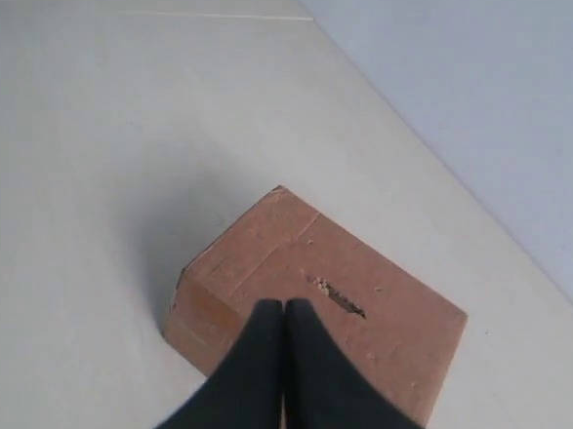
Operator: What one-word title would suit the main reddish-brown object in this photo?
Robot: Box
Operator: Which sits closer to the camera, the point at column 569, row 252 or the box near column 264, row 243, in this frame?
Robot: Pretty sure it's the box near column 264, row 243.
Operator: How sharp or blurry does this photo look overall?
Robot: The photo is a little soft, with fine details slightly blurred.
Operator: Estimate how far the point at column 115, row 397 lies from the point at column 536, row 293 in the physical scene.
Robot: Close to 48.8 cm.
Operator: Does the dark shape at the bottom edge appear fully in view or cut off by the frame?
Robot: Cut off by the frame
Operator: How far is the point at column 525, row 256 from the box near column 264, row 243?
Robot: Roughly 41.3 cm.
